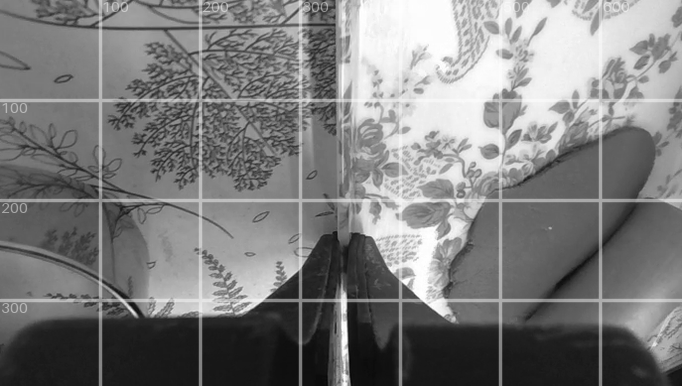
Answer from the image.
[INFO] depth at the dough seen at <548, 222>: 7.1 in
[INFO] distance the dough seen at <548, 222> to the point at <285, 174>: 4.6 in
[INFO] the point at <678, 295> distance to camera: 7.0 in
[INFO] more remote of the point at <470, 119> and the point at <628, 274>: the point at <628, 274>
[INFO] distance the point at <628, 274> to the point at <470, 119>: 4.2 in
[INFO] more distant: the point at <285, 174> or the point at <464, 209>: the point at <464, 209>
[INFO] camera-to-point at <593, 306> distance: 7.2 in
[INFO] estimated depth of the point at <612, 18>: 5.7 in
